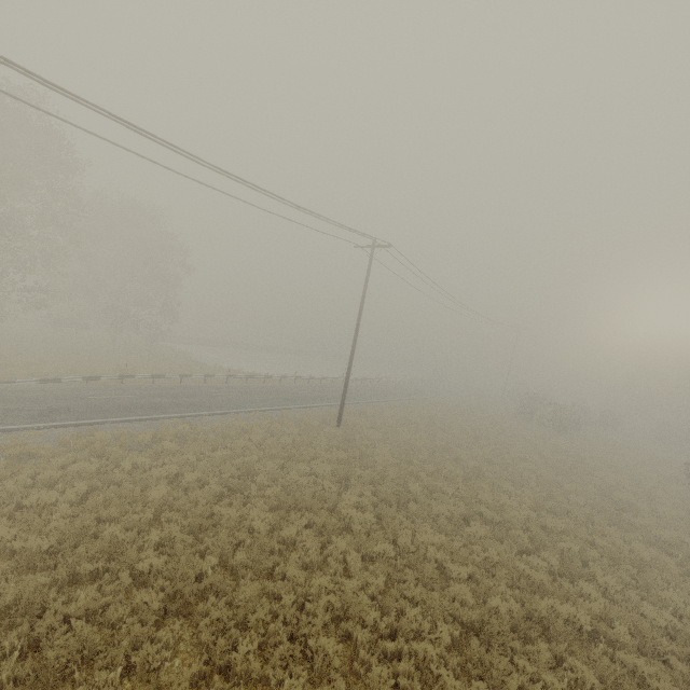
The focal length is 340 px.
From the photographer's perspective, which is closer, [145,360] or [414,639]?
[414,639]

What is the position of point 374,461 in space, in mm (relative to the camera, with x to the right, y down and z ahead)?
(1500, 5918, 17453)

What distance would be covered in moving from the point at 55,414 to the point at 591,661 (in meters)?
20.5

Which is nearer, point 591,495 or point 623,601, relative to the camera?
point 623,601

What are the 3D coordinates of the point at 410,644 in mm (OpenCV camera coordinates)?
(1363, 6253, 7211)

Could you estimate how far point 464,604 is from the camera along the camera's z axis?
28.1ft

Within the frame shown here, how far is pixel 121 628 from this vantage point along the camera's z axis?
21.7ft

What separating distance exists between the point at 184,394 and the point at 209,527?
598 inches

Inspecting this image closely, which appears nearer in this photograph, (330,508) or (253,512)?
(253,512)

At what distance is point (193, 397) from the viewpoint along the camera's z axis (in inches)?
890

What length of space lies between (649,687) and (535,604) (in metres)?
2.31

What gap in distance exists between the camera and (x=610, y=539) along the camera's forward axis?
13.3m

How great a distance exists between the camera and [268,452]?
15.4 m

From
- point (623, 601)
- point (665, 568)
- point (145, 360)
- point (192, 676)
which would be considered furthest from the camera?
point (145, 360)

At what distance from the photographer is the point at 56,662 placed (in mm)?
5371

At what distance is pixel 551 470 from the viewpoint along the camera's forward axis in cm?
2109

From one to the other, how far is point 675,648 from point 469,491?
7.32 m

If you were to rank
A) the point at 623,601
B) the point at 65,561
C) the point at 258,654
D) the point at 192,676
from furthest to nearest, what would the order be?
the point at 623,601 → the point at 65,561 → the point at 258,654 → the point at 192,676

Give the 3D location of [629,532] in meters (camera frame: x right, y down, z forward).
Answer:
(12.05, 7.93, 14.63)

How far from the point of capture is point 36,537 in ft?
26.7

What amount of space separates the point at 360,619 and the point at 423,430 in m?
18.6

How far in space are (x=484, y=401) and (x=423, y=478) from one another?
34732 mm

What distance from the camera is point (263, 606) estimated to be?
7.36 m
